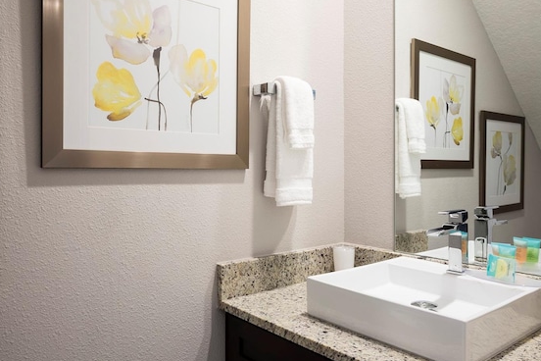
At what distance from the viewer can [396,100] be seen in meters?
1.65

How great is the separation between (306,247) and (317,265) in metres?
0.08

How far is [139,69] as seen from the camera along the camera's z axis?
1.27 meters

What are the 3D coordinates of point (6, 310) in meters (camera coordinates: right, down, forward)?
(-0.64, 0.31, 1.08)

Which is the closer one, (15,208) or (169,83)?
(15,208)

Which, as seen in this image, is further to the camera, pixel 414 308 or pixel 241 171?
pixel 241 171

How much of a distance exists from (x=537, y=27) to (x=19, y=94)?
1.43 metres

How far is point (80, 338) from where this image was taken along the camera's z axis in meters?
1.19

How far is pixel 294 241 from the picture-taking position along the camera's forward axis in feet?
5.49

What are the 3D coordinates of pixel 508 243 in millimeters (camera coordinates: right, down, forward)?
(732, 194, 1367)

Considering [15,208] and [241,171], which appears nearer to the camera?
[15,208]

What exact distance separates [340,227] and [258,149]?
53cm

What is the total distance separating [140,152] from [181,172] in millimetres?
150

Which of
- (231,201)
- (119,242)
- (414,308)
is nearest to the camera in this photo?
(414,308)

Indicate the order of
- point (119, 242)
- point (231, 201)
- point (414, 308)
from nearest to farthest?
point (414, 308)
point (119, 242)
point (231, 201)

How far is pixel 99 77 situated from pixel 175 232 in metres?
0.50

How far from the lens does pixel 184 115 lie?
4.46ft

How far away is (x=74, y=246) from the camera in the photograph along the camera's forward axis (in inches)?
46.4

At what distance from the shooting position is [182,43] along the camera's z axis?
1351mm

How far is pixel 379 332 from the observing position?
1.10 meters

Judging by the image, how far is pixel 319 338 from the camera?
112 centimetres

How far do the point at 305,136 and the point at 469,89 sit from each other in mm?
561

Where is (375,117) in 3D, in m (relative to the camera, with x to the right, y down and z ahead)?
(0.41, -0.24, 1.72)
